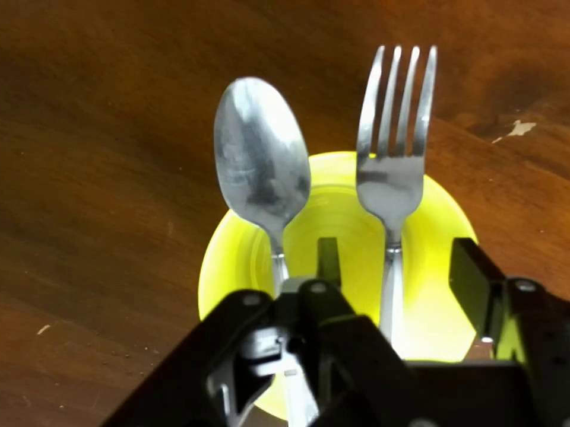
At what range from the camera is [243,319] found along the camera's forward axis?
0.110 m

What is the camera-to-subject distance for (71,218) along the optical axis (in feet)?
0.713

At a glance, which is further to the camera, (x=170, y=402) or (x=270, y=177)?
(x=270, y=177)

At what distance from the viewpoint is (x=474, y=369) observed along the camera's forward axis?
0.299 ft

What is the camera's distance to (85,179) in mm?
215

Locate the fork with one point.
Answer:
[390,187]

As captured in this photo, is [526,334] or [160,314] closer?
[526,334]

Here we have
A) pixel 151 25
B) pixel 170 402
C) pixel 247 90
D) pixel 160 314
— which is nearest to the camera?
pixel 170 402

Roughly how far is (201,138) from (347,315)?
0.136m

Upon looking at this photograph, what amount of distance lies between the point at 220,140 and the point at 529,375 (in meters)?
0.113

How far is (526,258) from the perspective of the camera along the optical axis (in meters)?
0.233

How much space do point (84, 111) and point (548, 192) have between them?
0.784ft

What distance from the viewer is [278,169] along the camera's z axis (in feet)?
0.500

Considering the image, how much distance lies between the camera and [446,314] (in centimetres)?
21.5

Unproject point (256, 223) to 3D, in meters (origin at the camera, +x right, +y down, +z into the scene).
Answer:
(-0.010, 0.004, 0.161)

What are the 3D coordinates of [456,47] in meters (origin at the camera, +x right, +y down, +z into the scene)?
(0.086, -0.083, 0.212)

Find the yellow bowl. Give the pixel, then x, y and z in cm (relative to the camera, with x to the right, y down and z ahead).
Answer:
(440, 231), at (7.5, 0.9, 20.5)

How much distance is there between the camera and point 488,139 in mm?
221
